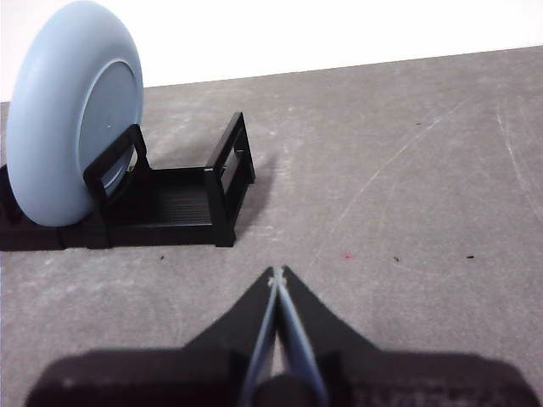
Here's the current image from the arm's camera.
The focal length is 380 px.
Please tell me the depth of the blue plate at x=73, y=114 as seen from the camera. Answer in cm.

It's 28.1 centimetres away.

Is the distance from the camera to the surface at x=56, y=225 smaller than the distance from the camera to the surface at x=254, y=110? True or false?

true

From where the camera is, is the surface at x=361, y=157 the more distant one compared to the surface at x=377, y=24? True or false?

false

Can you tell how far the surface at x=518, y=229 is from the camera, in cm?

Somewhere near 30.3 centimetres.

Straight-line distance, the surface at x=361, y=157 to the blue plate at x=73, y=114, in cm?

Around 28.9 centimetres.

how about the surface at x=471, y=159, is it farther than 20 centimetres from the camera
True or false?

true

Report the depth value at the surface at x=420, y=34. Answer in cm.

Around 69.6 centimetres.

